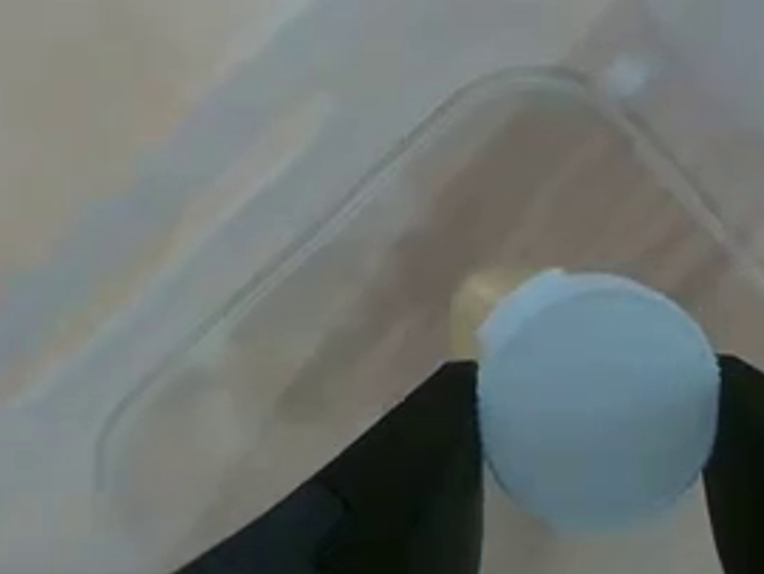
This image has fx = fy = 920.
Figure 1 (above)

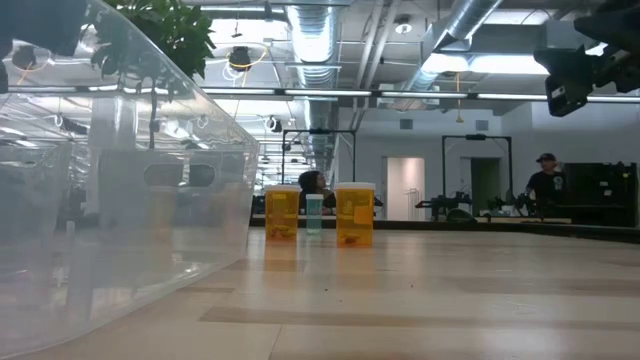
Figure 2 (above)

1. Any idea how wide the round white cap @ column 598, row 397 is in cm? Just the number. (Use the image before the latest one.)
2.5
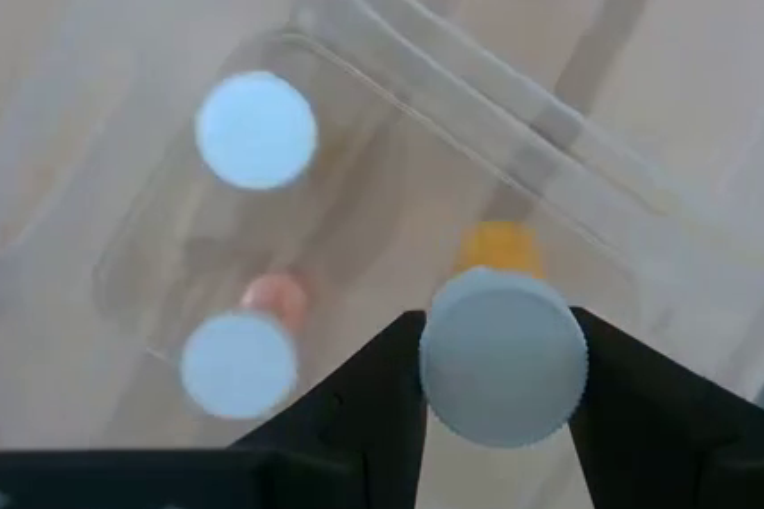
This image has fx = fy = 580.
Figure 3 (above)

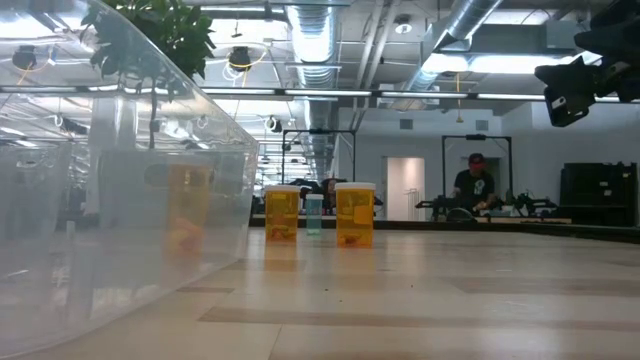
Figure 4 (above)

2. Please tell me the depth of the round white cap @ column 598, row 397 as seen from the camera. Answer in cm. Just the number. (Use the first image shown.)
9.4
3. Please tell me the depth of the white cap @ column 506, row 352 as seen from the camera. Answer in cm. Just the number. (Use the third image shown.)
8.5
